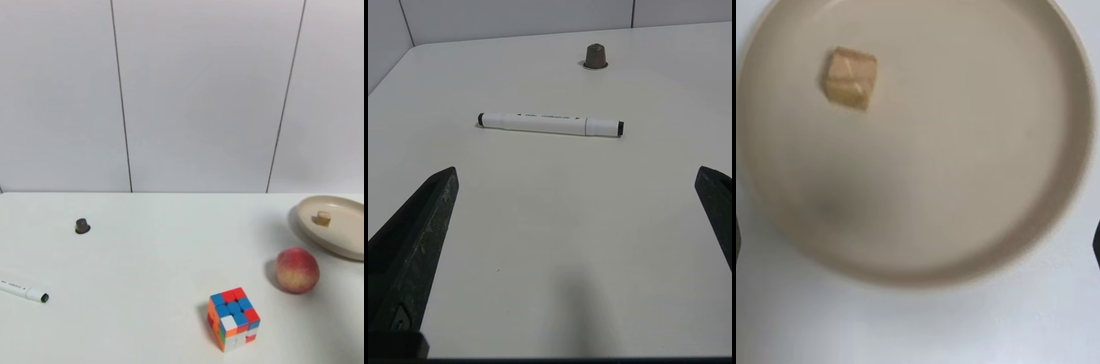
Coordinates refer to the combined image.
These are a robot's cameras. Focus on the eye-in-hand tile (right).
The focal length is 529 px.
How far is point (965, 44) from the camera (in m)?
0.348
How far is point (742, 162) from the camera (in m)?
0.315
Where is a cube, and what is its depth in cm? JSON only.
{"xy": [849, 79], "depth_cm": 31.8}
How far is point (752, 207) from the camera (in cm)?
33.7
